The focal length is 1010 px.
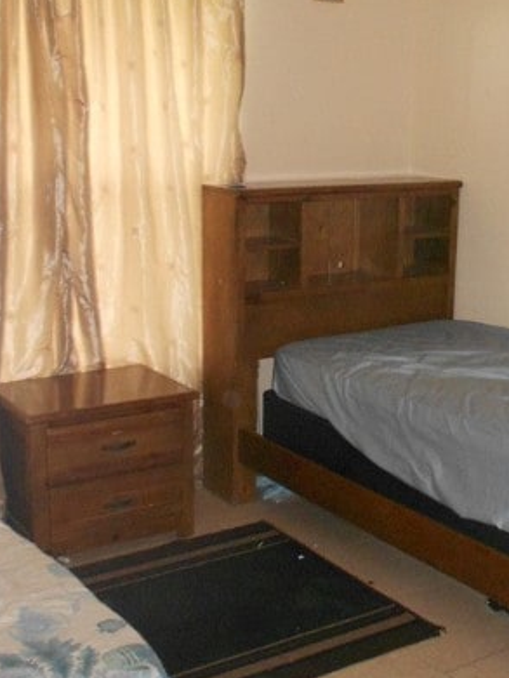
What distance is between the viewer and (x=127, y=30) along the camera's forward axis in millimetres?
3748

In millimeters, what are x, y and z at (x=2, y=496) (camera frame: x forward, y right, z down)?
(3775, -926, 578)

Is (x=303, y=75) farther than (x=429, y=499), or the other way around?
(x=303, y=75)

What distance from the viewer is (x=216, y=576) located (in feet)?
11.2

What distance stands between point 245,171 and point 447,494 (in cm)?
174

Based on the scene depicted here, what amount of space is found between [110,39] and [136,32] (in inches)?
4.1

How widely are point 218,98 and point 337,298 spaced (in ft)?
3.06

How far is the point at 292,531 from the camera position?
381 centimetres

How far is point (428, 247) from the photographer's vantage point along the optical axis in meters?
4.46

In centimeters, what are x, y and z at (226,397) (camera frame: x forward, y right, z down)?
(400, -11, 23)

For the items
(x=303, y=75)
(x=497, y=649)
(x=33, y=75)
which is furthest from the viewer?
(x=303, y=75)

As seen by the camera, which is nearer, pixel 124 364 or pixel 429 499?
pixel 429 499

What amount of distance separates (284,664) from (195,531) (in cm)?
98

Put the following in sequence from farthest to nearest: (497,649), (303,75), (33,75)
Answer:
(303,75) > (33,75) > (497,649)

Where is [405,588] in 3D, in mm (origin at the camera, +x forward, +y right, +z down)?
(3351, 501, 825)

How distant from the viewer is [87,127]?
3.73 metres

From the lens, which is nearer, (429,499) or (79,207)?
(429,499)

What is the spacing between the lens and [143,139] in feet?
12.6

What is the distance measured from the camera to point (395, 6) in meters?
4.44

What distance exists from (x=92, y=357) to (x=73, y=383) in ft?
0.64

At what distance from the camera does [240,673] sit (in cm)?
284

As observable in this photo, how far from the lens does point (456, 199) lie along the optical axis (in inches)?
170

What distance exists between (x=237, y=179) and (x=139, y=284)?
1.91 feet
